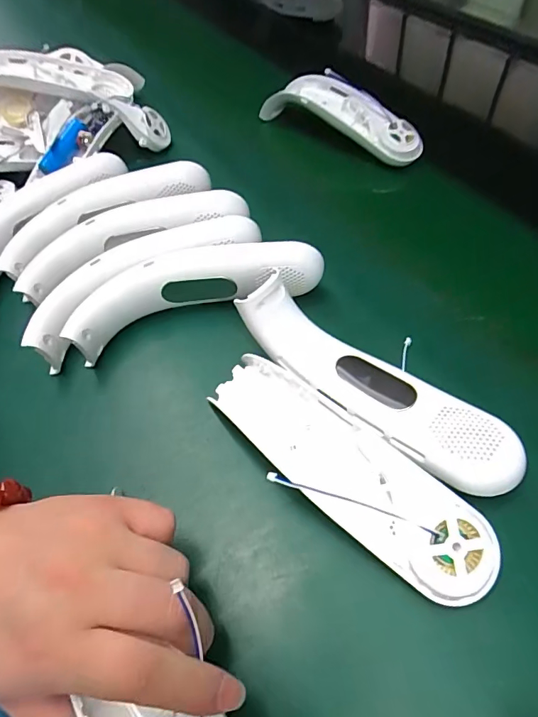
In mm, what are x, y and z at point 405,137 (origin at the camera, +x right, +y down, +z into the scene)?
(141, -228, 454)

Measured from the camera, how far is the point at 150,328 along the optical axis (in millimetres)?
370

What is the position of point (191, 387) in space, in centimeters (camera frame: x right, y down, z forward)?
(-5.7, 2.1, 32.6)

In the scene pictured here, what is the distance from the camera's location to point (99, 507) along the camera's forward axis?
0.734 feet

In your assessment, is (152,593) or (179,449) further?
(179,449)

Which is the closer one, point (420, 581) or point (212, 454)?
point (420, 581)

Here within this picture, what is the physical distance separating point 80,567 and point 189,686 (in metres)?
0.07

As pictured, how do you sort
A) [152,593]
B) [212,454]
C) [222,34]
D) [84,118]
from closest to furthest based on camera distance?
[152,593]
[212,454]
[84,118]
[222,34]

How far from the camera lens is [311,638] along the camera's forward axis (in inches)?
9.49

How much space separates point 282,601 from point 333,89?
19.75 inches

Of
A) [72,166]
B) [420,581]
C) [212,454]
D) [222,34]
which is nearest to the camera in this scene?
[420,581]

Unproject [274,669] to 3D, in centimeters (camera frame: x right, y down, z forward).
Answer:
(0.3, 16.5, 23.5)

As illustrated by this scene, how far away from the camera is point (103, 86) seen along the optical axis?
50.2 cm

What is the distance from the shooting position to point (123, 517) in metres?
0.22

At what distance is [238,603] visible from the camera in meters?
0.25

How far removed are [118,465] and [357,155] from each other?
39.3cm

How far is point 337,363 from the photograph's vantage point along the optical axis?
1.029 feet

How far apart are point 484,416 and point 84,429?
0.873 ft

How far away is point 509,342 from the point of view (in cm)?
33.8

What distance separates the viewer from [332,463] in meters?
0.26

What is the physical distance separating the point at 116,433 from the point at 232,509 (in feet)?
0.32

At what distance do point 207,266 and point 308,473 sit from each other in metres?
0.17

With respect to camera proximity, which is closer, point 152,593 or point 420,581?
point 152,593
